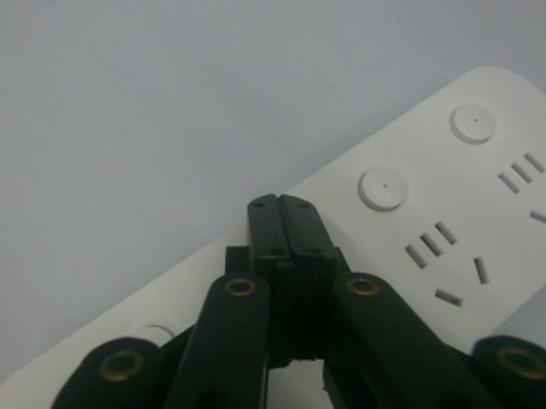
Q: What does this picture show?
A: A dark robot gripper with its jaws closed is positioned over a white power strip with sockets and round buttons, lying on a pale surface.
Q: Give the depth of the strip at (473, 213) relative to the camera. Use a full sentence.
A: The camera is separated from the strip at (473, 213) by 12.1 cm.
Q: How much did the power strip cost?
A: The photo can't tell me that.
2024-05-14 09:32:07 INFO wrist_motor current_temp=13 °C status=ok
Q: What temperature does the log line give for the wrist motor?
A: 13 °C
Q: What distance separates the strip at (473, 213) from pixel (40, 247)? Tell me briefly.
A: Straight-line distance, the strip at (473, 213) to pixel (40, 247): 14.9 cm.
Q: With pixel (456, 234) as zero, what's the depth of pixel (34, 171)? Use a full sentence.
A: Relative to the camera, pixel (34, 171) is deeper than pixel (456, 234) by 2.2 cm.
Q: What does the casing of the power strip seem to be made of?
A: It seems to be made of white plastic.
